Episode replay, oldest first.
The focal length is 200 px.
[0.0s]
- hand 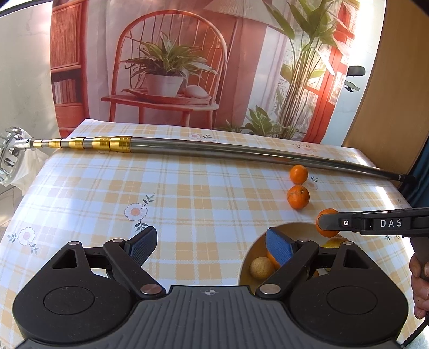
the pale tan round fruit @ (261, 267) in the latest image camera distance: 19 cm
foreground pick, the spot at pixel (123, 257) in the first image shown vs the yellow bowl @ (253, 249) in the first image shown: the spot at pixel (123, 257) in the first image shown
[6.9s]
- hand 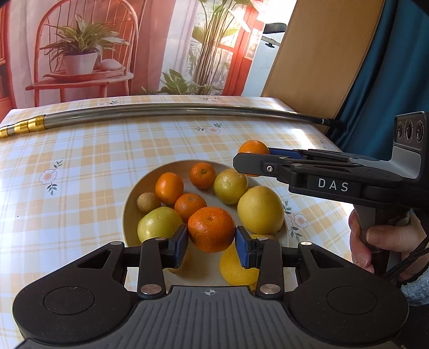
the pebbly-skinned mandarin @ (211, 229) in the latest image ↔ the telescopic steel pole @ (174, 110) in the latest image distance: 33 cm
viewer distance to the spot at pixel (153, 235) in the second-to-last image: 13 cm
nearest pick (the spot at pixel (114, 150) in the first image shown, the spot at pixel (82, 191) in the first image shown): the spot at pixel (82, 191) in the first image shown
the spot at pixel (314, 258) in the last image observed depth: 8 cm
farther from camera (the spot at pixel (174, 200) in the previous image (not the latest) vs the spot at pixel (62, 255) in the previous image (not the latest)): the spot at pixel (174, 200) in the previous image (not the latest)
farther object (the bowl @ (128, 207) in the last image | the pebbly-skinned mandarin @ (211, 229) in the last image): the bowl
